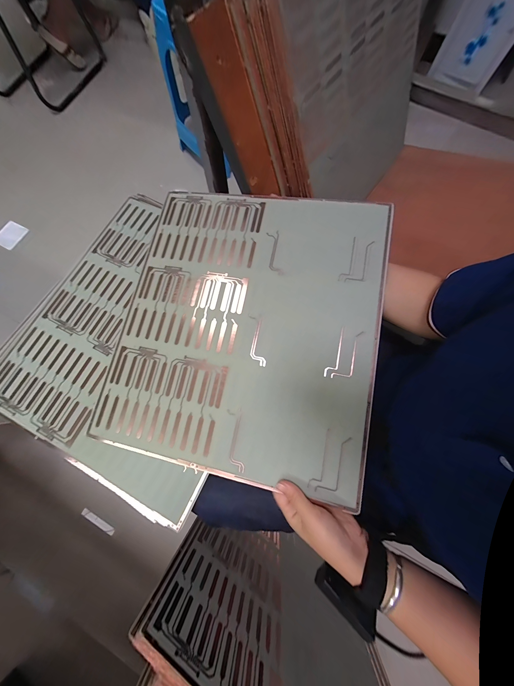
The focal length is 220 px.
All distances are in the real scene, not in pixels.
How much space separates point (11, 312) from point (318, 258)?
52.40 inches

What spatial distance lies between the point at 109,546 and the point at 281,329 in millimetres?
935

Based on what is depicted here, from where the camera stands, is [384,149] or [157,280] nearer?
[157,280]

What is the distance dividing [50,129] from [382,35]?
1698mm

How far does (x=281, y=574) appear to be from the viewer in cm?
47.0

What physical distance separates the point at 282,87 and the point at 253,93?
0.206 ft

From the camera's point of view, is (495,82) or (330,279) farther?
(495,82)

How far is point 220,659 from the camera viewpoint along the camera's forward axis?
0.970 feet

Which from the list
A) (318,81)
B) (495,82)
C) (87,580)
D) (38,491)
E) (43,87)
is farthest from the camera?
(43,87)

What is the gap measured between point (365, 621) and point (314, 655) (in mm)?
258

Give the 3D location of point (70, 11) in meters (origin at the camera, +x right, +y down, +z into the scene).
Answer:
(-0.958, -1.700, 1.117)

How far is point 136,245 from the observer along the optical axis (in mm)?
452

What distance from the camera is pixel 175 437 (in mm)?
339

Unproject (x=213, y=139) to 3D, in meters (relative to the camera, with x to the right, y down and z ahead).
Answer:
(-0.088, -0.414, 0.443)

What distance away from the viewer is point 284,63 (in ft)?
1.091

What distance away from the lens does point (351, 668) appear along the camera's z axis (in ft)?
1.258

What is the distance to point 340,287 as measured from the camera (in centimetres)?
36.5

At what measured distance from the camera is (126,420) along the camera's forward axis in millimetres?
353

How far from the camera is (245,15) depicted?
314 millimetres

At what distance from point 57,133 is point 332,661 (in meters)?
2.310

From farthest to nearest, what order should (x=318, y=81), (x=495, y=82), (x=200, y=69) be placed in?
1. (x=495, y=82)
2. (x=318, y=81)
3. (x=200, y=69)

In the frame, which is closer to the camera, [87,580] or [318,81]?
[318,81]

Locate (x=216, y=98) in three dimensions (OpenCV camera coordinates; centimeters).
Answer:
(-6.6, -40.3, 35.8)
